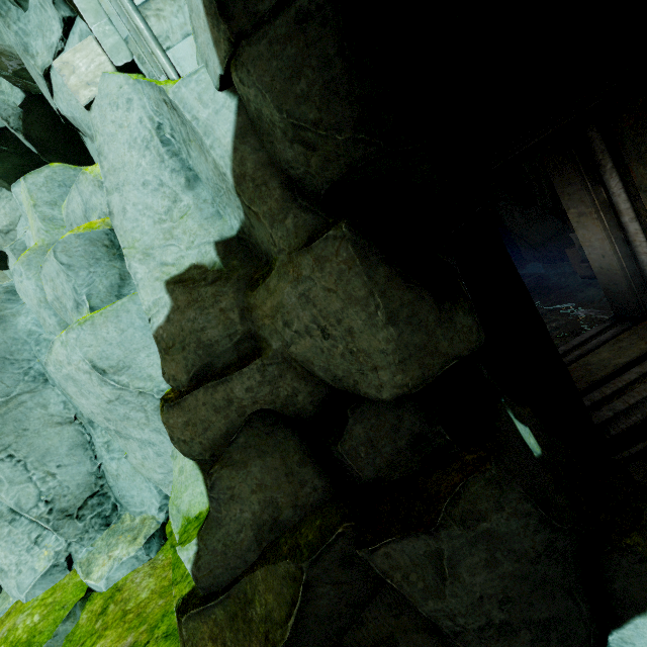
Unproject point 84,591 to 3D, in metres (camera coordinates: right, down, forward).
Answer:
(-3.54, 3.98, 4.79)

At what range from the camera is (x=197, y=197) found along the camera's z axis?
127 inches

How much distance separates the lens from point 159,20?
9.25 ft

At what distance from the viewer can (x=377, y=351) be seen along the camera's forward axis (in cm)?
272

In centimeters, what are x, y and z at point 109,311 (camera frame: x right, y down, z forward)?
(-279, -15, 423)

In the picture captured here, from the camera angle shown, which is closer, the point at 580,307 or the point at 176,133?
the point at 176,133

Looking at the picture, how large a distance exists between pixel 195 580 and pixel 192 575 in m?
0.05

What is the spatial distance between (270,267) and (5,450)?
18.6 feet

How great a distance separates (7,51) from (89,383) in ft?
14.8

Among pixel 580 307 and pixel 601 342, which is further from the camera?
pixel 580 307

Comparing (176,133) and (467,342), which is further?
(176,133)

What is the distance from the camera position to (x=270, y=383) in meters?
3.08

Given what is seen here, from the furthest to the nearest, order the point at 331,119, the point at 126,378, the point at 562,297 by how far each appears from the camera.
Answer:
the point at 562,297, the point at 126,378, the point at 331,119

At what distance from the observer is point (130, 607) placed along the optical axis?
4.34 m

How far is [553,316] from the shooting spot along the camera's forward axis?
687 cm

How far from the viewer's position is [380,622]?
2.83 metres

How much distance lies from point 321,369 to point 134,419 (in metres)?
3.14

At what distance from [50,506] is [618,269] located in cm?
980

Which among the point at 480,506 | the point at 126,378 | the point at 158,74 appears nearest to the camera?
the point at 480,506

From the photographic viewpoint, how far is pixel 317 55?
79.6 inches

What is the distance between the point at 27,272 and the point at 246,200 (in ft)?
16.7

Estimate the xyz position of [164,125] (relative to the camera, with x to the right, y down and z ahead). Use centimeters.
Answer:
(-152, -188, 308)

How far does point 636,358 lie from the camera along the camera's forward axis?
182 inches
